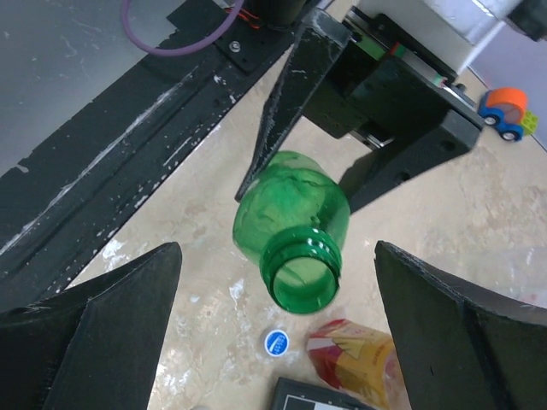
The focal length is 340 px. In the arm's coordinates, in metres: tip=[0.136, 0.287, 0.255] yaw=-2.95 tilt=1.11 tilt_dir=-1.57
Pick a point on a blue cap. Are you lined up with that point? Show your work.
Blue cap: pixel (276, 342)
Going straight down, the gripper lands at: (277, 250)
Gap right in the image ~ 0.085 m
Gap up in the image ~ -0.084 m
Image right, in the arm's axes = (cos(yaw), sin(yaw)) = (cos(-2.95), sin(-2.95)) = (-0.982, -0.190)
Image up, in the arm's axes = (-sin(yaw), cos(yaw)) = (0.190, -0.982)
Move = gap right * image right + gap up * image up = 0.085 * (-0.982, -0.190) + (-0.084) * (0.190, -0.982) = (-0.099, 0.066) m
Target = tip + move = (0.136, 0.287) + (-0.099, 0.066) = (0.037, 0.353) m
Distance to move = sqrt((-0.099)**2 + 0.066**2) = 0.119 m
Lined up (within 0.02 m)? 0.119 >= 0.02, so no
